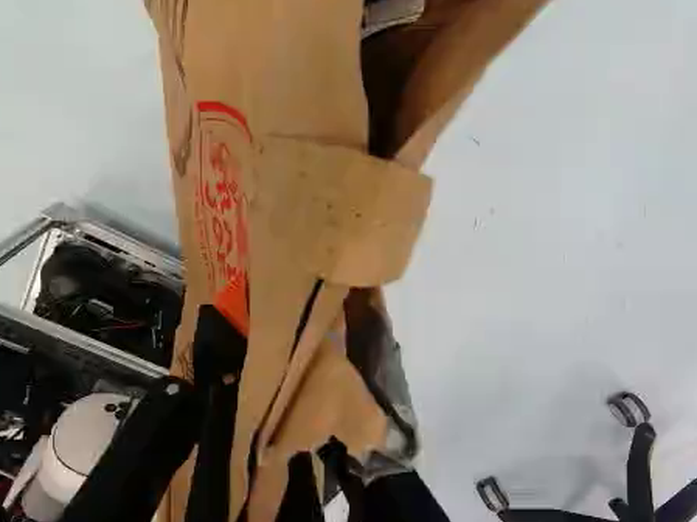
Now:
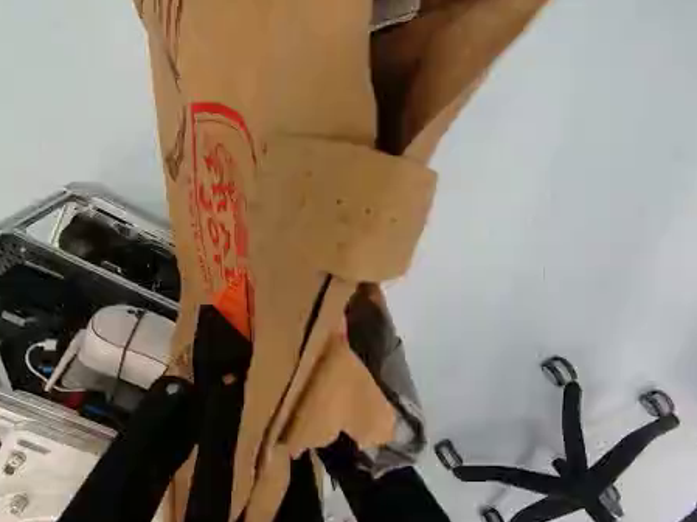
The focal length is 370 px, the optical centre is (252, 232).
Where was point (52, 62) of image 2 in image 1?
[25, 58]
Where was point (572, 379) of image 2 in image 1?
[643, 420]
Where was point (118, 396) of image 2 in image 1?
out of view
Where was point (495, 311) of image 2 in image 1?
[560, 344]
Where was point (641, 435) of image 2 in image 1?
out of view
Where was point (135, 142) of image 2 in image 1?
[130, 152]
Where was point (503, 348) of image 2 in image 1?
[565, 384]
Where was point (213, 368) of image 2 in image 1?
on the gripper
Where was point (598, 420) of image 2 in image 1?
[664, 456]
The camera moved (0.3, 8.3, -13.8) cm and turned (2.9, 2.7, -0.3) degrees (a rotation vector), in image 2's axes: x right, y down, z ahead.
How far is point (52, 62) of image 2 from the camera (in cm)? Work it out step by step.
In image 1: (25, 58)
Lens distortion: small
With the camera's turn undone = (25, 58) rotated by (-2.9, -2.7, 0.3) degrees = (7, 74)
Disparity in x = 7 − 52 = -45 px
Pixels from centre = 7 − 252 = -245 px
Depth = (focal length × move right − pixels from centre × move ahead) ÷ disparity = (370 × 0.3 − (-245) × (-13.8)) ÷ (-45) = (111 − 3381) ÷ (-45) = -3270 ÷ (-45) = 72.7 cm
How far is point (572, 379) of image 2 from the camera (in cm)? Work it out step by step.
In image 1: (643, 420)
Lens distortion: too large to triangulate
Depth ≈ 96.5 cm
